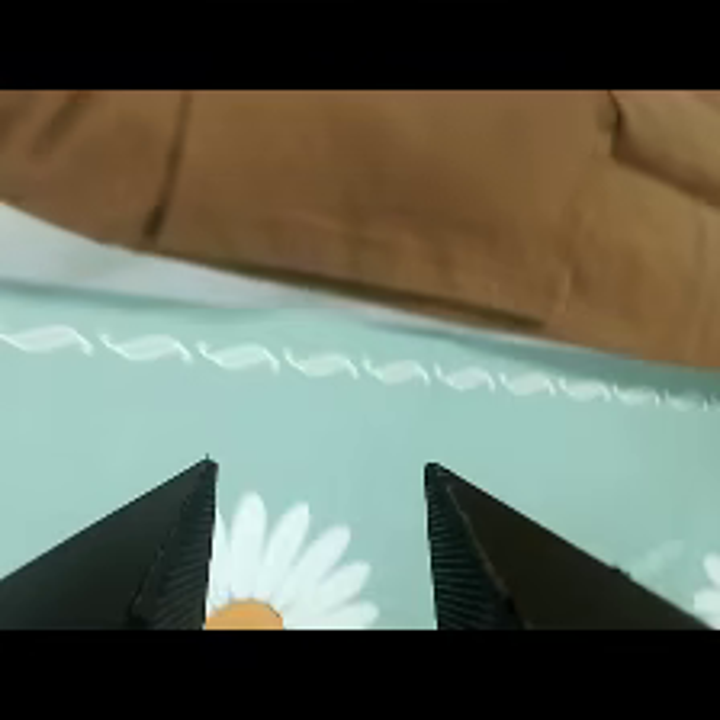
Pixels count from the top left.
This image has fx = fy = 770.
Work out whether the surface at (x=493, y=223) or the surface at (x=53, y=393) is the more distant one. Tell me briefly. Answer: That's the surface at (x=493, y=223).
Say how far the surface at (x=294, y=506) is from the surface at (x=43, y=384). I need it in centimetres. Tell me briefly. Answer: That's roughly 10.3 cm.
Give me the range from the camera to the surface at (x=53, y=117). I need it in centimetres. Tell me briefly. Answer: I'd estimate 25.2 cm.
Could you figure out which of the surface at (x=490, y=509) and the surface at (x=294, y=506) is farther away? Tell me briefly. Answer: The surface at (x=294, y=506) is further away.
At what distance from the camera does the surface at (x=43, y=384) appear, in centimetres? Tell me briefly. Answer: 25.6 cm from the camera.
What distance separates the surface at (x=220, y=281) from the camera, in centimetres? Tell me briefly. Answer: The camera is 28.1 cm from the surface at (x=220, y=281).
